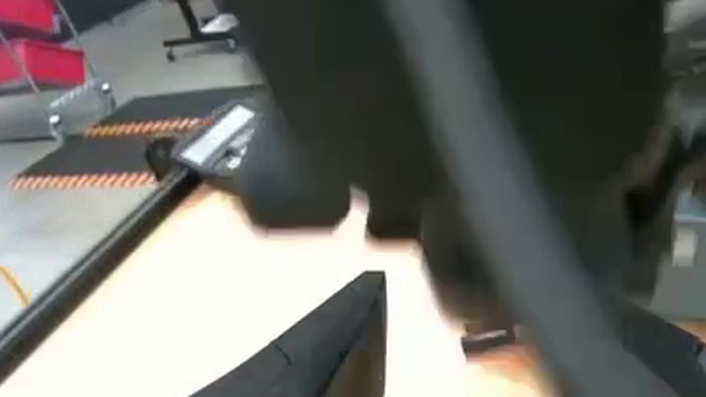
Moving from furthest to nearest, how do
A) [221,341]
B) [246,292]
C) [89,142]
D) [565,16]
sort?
[89,142], [246,292], [221,341], [565,16]

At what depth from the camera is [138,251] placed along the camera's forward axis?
51.5cm

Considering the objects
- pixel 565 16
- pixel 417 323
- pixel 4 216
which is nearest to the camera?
pixel 565 16

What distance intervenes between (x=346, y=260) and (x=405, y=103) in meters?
0.342

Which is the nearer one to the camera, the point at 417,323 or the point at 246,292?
the point at 417,323

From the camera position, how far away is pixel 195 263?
47.2cm

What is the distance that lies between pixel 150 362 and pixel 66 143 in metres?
3.679

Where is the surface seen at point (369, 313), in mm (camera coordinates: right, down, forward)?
(3, 16, 83)

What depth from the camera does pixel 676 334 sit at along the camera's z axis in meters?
0.071

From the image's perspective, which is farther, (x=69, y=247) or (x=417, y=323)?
(x=69, y=247)

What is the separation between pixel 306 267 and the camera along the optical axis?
422 mm

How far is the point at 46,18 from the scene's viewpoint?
12.675 ft

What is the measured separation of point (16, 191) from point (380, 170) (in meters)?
3.634

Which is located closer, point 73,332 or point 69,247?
point 73,332

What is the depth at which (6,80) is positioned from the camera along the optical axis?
3792mm

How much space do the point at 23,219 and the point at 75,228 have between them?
16.61 inches

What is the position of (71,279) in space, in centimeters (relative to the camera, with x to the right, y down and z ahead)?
(-21.6, 6.3, 47.6)

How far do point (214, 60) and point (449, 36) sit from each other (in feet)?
14.770

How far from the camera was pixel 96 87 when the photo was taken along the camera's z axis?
401.7 cm

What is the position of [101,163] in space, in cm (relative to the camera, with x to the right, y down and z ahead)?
(-133.0, -19.1, 325.6)

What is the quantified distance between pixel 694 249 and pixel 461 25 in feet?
0.765

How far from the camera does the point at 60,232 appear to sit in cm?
268.6

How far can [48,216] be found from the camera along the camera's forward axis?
9.428 feet
